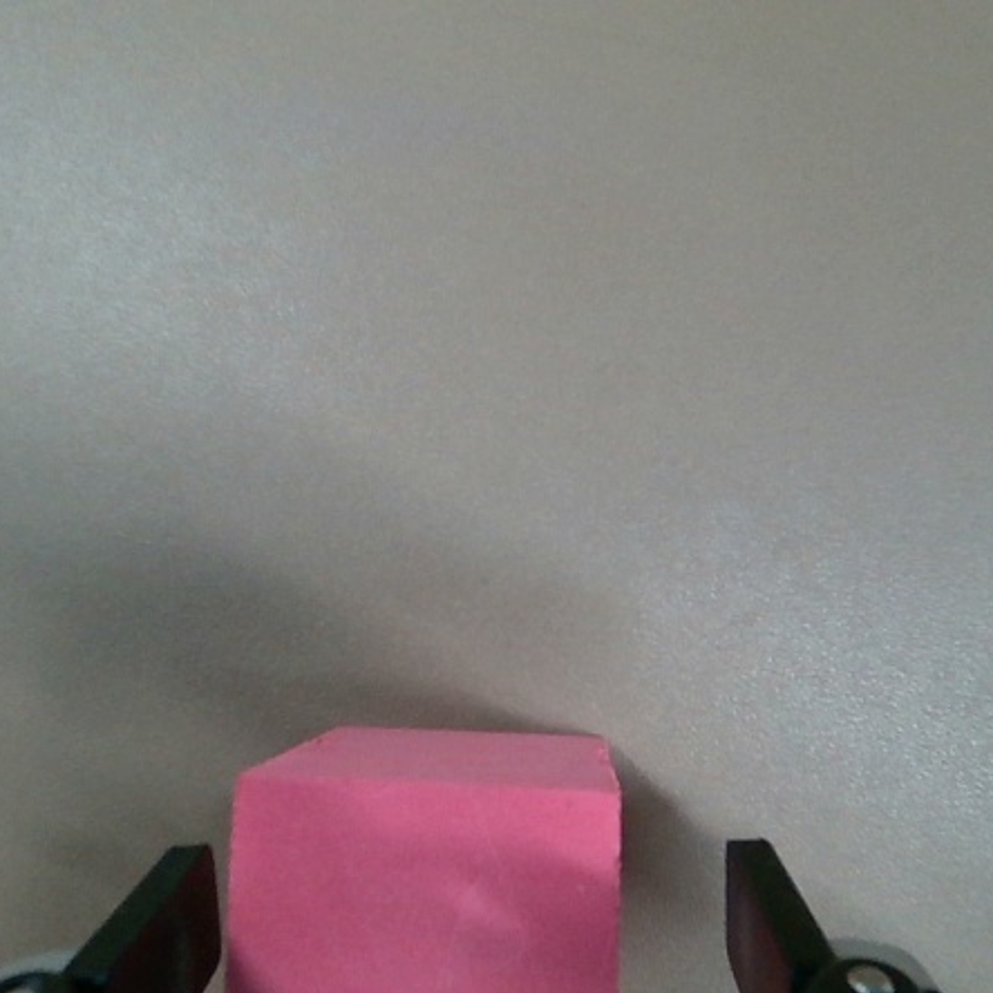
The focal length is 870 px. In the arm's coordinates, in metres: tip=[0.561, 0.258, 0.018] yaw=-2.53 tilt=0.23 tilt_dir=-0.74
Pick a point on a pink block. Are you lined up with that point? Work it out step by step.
Pink block: at (423, 889)
Going straight down, the gripper lands at: (473, 855)
Error right in the image ~ -0.004 m
Error up in the image ~ 0.004 m
Image right, in the arm's axes = (cos(yaw), sin(yaw)) = (cos(-2.53), sin(-2.53)) = (-0.819, -0.574)
Image up, in the arm's axes = (-sin(yaw), cos(yaw)) = (0.574, -0.819)
Move = error right * image right + error up * image up = -0.004 * (-0.819, -0.574) + 0.004 * (0.574, -0.819) = (0.006, -0.001) m
Target = tip + move = (0.561, 0.258) + (0.006, -0.001) = (0.567, 0.257) m
Distance to move = sqrt(0.006**2 + (-0.001)**2) = 0.006 m
Lined up (within 0.02 m)? 0.006 < 0.02, so yes
